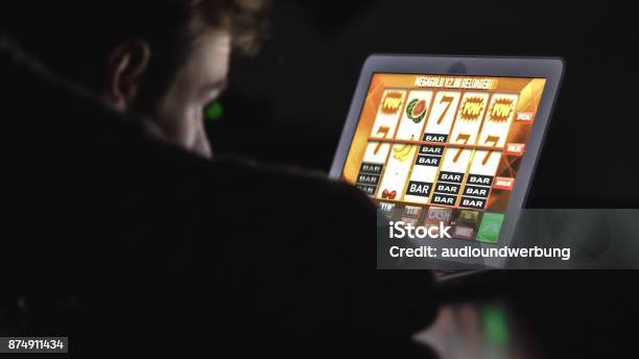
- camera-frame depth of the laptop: 141 centimeters
